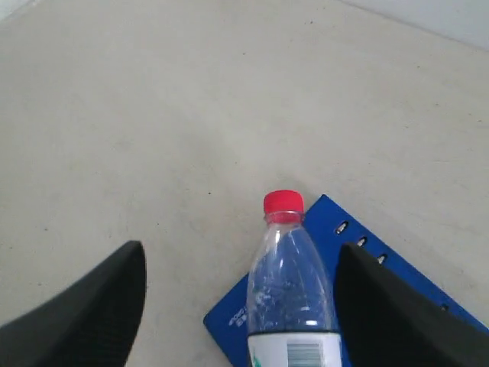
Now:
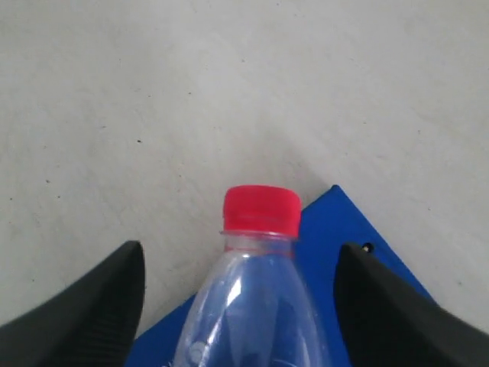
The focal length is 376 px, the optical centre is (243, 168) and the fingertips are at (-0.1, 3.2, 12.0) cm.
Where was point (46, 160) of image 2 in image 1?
[156, 213]
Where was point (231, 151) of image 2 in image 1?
[263, 189]
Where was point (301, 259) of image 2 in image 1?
[310, 231]
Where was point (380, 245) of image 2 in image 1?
[352, 221]
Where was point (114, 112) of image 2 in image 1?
[192, 180]
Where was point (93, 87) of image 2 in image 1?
[178, 168]
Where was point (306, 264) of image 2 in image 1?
[313, 237]
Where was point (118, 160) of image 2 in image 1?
[198, 205]
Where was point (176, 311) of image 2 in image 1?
[241, 281]
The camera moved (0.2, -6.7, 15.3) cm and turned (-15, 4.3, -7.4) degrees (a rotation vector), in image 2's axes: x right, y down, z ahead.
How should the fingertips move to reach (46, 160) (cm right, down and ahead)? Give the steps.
In image 1: (156, 213)
Lens distortion: small
With the camera's turn undone = (156, 213) rotated by (15, -4.3, 7.4) degrees = (126, 100)
Parallax in x = 126 - 46 = 80 px
Pixels from centre = 126 - 243 = -117 px
Depth = (focal length × move right - pixels from centre × move ahead) / parallax = (376 × 0.2 - (-117) × 15.3) / 80 = (75.2 - (-1790.1)) / 80 = 1865.3 / 80 = 23.3 cm
Right of the camera ≈ -12.0 cm
Down from the camera ≈ -0.4 cm
Offset = (right, down, depth) - fingertips = (-12.0, -0.4, 23.3) - (-0.1, 3.2, 12.0) = (-11.9, -3.6, 11.3) cm
Between the fingers? no
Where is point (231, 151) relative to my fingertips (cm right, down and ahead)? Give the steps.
In image 1: (263, 189)
Lens distortion: small
With the camera's turn undone = (263, 189) rotated by (15, -4.3, 7.4) degrees = (238, 90)
Parallax in y = 90 - 151 = -61 px
Pixels from centre = 90 - 168 = -78 px
Depth = (focal length × move down - pixels from centre × move ahead) / parallax = (376 × (-6.7) - (-78) × 15.3) / (-61) = (-2519.2 - (-1193.4)) / (-61) = -1325.8 / (-61) = 21.7 cm
Right of the camera = (x - centre x) × depth / focal length = (231 - 243) × 21.7 / 376 = -0.7 cm
Down from the camera = (y - centre y) × depth / focal length = (151 - 168) × 21.7 / 376 = -1.0 cm
Offset = (right, down, depth) - fingertips = (-0.7, -1.0, 21.7) - (-0.1, 3.2, 12.0) = (-0.6, -4.2, 9.7) cm
Between the fingers? no
